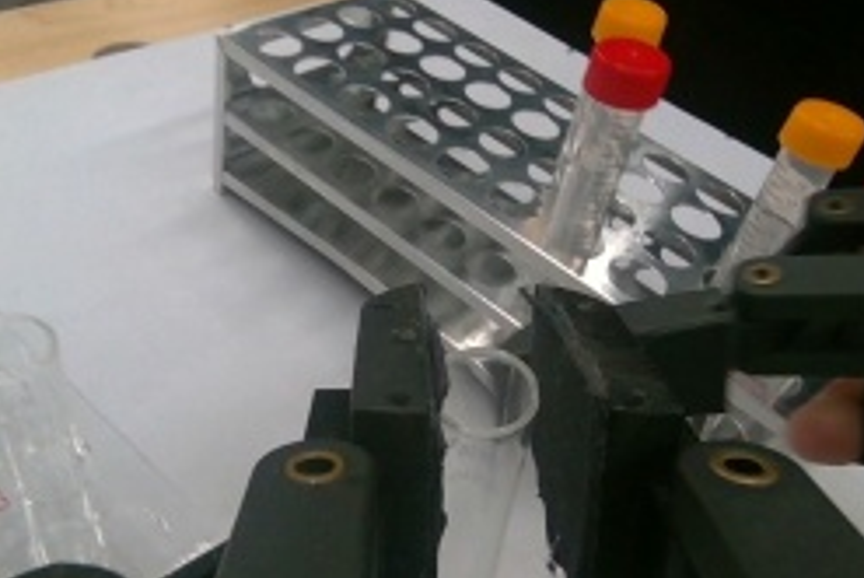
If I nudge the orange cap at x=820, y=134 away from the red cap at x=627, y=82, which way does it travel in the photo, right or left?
right

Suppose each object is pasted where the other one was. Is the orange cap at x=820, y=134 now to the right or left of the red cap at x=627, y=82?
left

